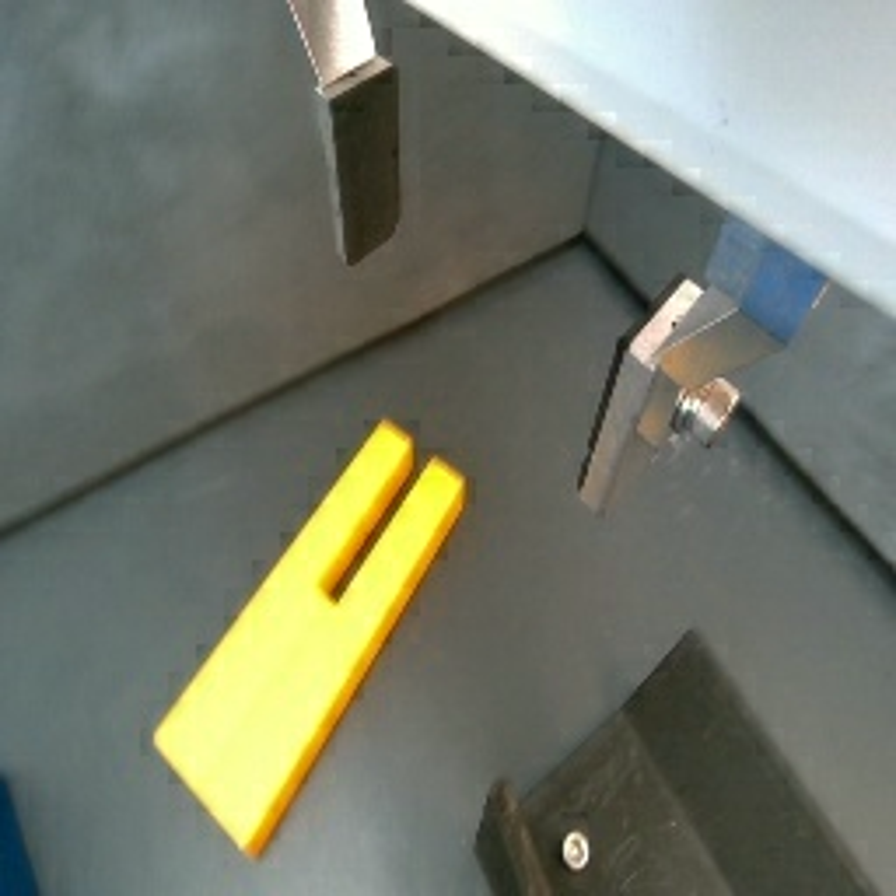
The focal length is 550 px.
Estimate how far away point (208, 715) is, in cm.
22.1
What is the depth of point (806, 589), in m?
0.270
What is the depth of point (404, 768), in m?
0.231
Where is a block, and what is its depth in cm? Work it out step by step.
Position in the image: (250, 726)
Endpoints: (253, 600), (368, 667)
Span in the image = sqrt((368 - 253)^2 + (667 - 600)^2) = 133 px
Real span ≈ 5.6 cm
Distance from the camera = focal length * real span / span in the image = 550 * 5.6 / 133 = 23.2 cm
